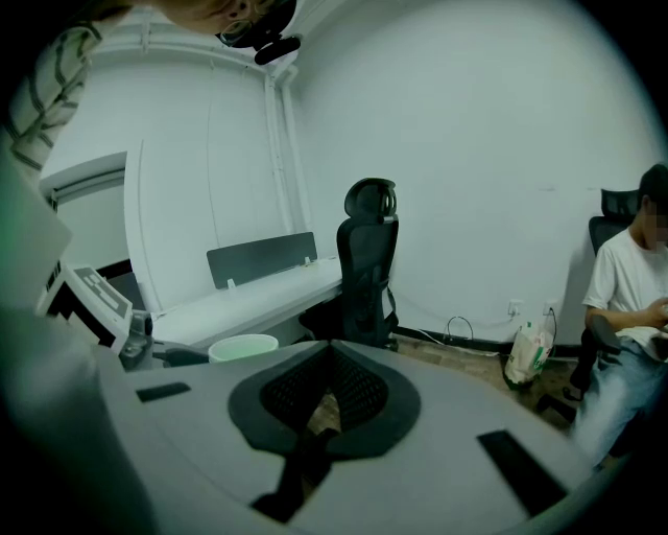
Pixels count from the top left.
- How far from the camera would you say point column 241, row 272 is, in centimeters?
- approx. 90.0 cm
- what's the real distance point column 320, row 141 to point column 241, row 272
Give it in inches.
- approx. 49.9 in
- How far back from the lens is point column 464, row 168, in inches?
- approx. 26.3 in
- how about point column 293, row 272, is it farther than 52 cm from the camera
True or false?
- true
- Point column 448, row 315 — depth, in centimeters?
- approx. 94.2 cm
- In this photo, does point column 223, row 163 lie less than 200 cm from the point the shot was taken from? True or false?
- true
